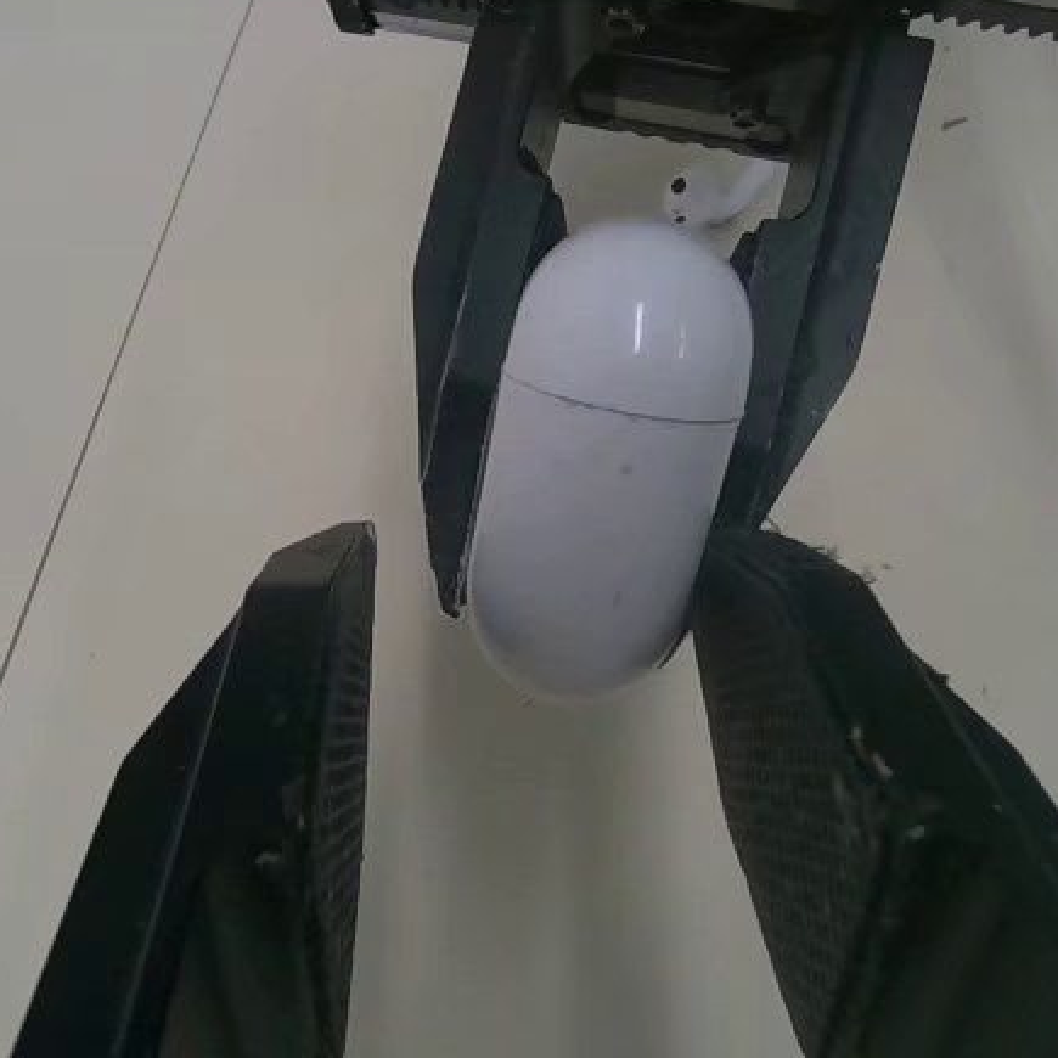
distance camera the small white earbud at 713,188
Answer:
253 mm
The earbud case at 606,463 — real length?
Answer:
43 mm
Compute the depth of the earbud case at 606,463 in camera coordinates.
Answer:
80 mm
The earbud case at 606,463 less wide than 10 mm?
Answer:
no
